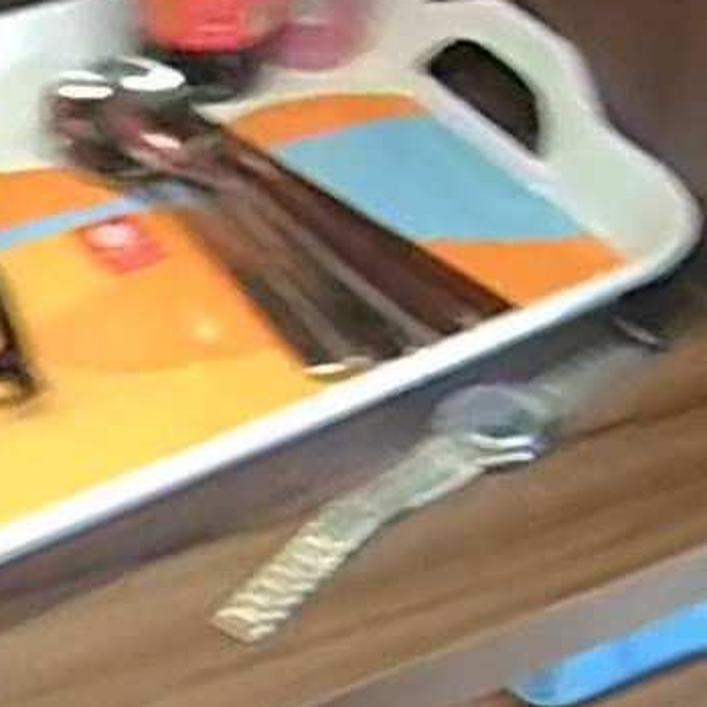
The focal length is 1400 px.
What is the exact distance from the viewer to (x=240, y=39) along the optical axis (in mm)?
597

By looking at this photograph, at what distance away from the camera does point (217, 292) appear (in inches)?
20.35

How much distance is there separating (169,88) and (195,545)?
0.227 meters

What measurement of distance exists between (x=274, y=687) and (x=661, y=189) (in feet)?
0.843

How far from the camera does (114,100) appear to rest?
0.562 metres

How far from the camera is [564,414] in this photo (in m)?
0.482

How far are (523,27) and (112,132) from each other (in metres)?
0.176

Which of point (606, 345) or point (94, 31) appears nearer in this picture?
point (606, 345)

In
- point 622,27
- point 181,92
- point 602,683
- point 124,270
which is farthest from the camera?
point 602,683

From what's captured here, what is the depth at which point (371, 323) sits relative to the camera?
0.503 metres

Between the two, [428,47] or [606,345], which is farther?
[428,47]

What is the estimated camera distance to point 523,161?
0.600 meters

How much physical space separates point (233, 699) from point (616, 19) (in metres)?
0.444

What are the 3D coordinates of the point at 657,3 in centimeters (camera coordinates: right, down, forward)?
(14.4, -16.5, 69.2)

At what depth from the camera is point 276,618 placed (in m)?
0.413

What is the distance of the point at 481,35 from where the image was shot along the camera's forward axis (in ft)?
2.003

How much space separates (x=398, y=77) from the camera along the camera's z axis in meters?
0.643

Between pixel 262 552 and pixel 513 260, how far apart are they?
16.3cm

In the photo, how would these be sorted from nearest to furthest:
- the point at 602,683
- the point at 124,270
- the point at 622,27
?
the point at 124,270, the point at 622,27, the point at 602,683

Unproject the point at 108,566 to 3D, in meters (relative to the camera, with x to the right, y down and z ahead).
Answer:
(-0.074, 0.064, 0.419)

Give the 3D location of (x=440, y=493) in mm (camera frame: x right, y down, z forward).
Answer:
(29, 46, 459)

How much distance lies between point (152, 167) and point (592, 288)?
183 millimetres

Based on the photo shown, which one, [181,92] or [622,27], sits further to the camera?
[622,27]
